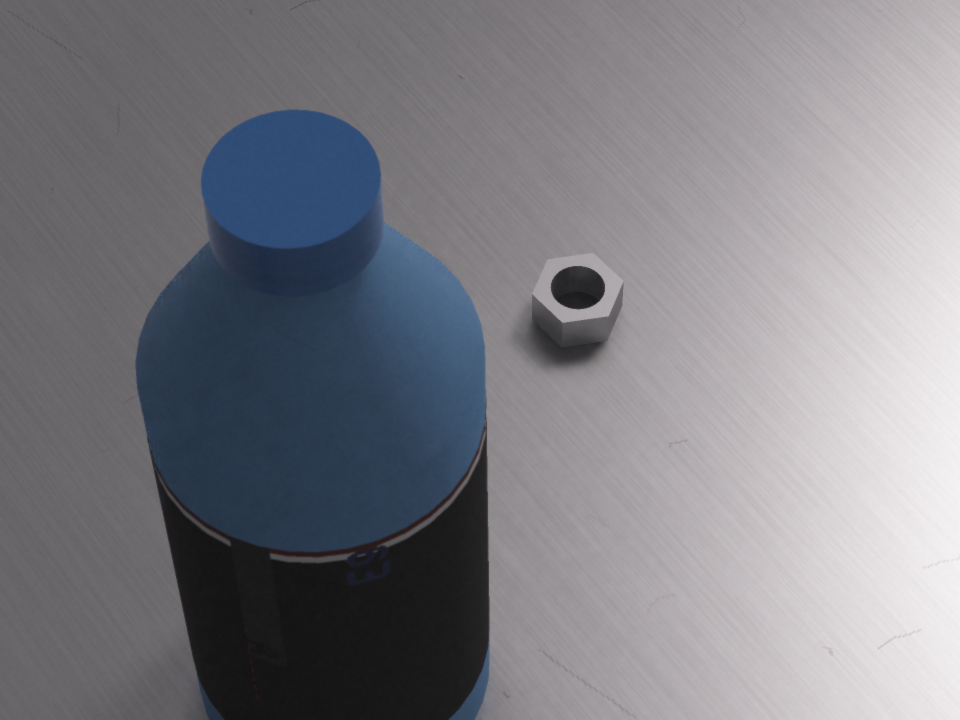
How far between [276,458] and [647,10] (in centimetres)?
26.6

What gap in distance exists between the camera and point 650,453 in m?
0.59

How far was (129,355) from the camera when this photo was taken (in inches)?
23.99

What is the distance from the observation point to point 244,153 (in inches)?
16.85

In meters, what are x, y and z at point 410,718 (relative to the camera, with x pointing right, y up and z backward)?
(-0.014, -0.073, -0.522)

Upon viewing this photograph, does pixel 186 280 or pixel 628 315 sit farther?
pixel 628 315

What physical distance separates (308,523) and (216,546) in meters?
0.03

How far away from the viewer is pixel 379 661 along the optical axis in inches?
19.60

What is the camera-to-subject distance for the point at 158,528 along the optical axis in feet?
1.91

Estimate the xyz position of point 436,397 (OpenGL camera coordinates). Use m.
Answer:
(-0.008, -0.007, -0.451)

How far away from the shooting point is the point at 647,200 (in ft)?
2.08

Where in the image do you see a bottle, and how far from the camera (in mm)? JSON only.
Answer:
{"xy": [320, 442], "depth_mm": 443}

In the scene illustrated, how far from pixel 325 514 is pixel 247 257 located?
2.15 inches

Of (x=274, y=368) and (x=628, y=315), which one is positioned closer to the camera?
(x=274, y=368)

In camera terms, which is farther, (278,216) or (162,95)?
(162,95)

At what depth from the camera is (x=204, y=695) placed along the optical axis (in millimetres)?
544

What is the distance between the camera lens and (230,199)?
1.385 feet
